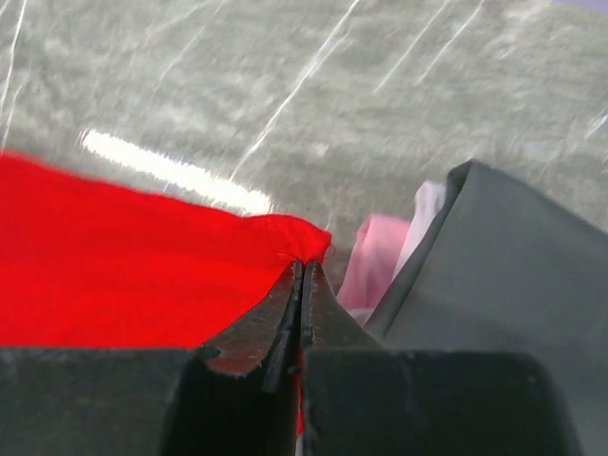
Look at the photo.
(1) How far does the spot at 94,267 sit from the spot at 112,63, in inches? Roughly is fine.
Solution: I'd say 5 inches.
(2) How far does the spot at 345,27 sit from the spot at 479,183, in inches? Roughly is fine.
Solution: I'd say 5 inches.
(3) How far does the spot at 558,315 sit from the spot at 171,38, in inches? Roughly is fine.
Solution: I'd say 11 inches.
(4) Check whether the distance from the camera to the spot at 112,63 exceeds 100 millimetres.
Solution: Yes.
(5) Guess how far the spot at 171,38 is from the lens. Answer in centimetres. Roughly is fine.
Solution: The spot at 171,38 sits about 28 centimetres away.
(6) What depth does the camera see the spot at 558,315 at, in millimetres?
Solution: Around 208 millimetres.
